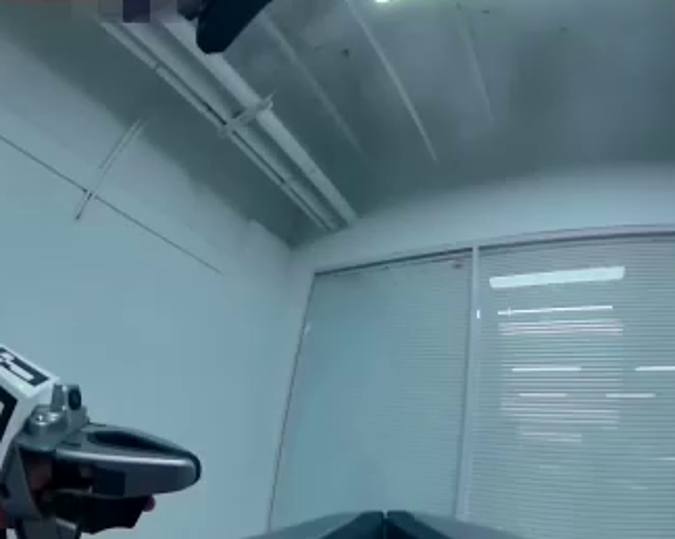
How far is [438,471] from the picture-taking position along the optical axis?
43.73 inches

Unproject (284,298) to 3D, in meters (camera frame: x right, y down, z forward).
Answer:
(-0.379, 0.199, 2.253)

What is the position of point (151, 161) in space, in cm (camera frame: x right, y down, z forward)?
(-103.6, -64.2, 171.1)

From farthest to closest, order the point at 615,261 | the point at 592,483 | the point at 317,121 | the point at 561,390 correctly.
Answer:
the point at 317,121
the point at 615,261
the point at 561,390
the point at 592,483

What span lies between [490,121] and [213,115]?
5.421 ft

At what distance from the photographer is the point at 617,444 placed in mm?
772

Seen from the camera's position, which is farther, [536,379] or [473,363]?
[473,363]

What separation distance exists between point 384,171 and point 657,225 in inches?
69.63

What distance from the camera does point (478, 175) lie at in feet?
6.072

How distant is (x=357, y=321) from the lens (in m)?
1.797

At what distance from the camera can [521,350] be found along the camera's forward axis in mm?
1200

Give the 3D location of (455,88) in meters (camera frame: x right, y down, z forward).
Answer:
(0.782, -1.329, 2.119)

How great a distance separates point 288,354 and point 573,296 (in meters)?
1.625

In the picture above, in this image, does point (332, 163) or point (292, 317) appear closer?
point (292, 317)

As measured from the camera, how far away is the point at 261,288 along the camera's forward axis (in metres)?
2.136

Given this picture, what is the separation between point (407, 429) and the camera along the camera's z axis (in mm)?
1294

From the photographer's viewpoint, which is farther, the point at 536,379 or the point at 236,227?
the point at 236,227

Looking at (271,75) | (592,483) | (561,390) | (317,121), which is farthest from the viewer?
(317,121)

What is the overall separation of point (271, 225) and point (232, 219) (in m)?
0.339

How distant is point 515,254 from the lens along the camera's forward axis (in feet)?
4.794

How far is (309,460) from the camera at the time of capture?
58.31 inches

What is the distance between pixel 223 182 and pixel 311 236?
28.72 inches

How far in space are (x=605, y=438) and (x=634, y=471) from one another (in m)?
0.176
